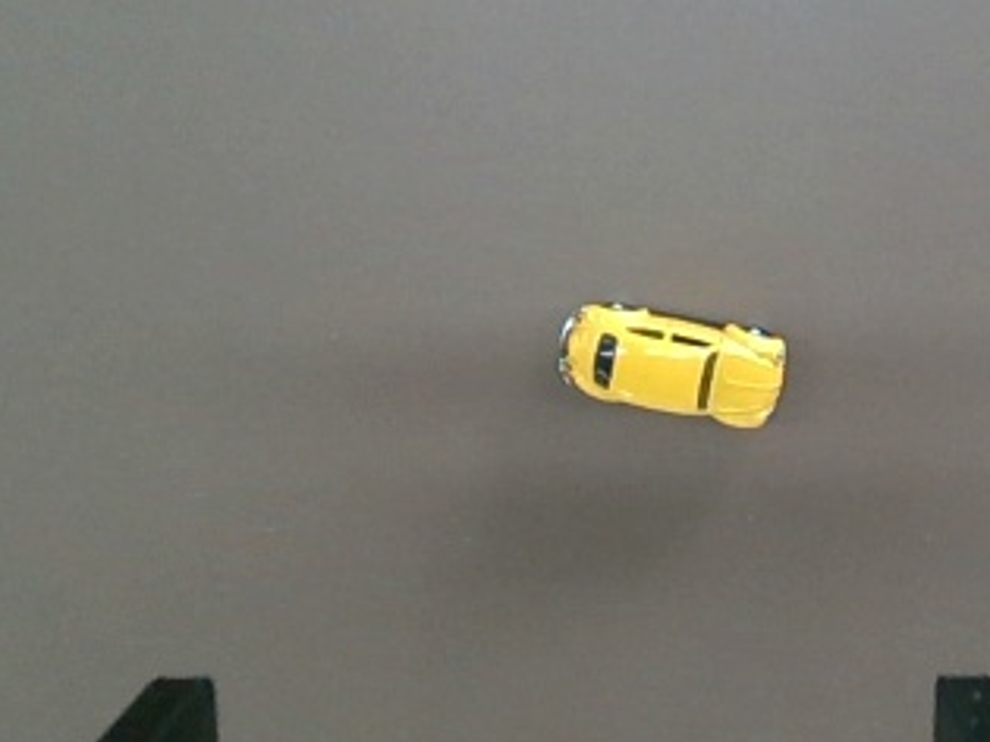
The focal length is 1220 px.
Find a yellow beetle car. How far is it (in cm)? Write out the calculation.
Pixel: (623, 353)
Edge pixels: (562, 345), (782, 383)
Apparent span = √((782 − 562)² + (383 − 345)²) = 223 px
Actual span ≈ 10.8 cm
Depth = focal length × actual span / apparent span = 1220 × 10.8 / 223 = 59.1 cm
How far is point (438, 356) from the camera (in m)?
0.618
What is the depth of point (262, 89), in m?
0.599
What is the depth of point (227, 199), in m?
0.608
